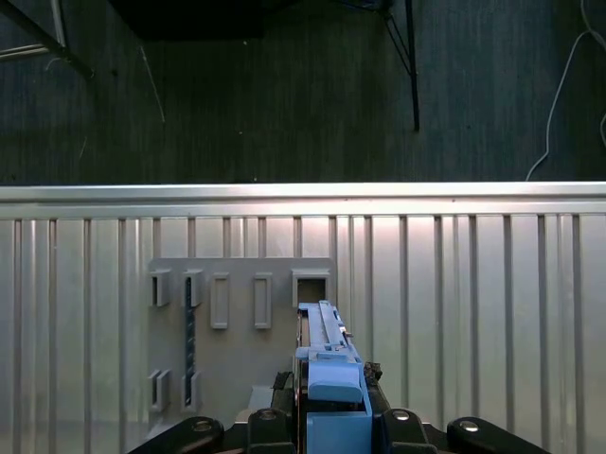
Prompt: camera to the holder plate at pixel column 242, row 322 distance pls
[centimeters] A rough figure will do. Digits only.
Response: 41

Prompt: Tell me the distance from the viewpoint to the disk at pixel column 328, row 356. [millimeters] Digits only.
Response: 140

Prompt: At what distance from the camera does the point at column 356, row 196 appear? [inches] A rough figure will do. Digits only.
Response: 17

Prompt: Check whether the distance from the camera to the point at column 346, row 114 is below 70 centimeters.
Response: nope

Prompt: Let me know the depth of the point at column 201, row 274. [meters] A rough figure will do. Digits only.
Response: 0.40

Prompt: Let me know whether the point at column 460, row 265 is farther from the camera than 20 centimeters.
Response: yep

